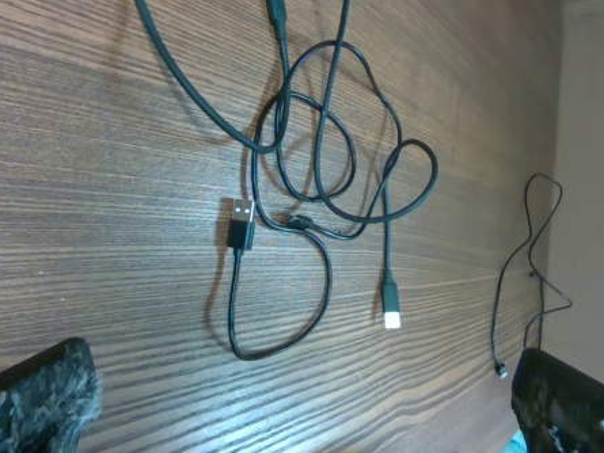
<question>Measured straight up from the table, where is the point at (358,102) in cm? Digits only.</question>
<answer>0.0</answer>
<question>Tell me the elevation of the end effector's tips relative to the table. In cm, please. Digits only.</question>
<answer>14.1</answer>
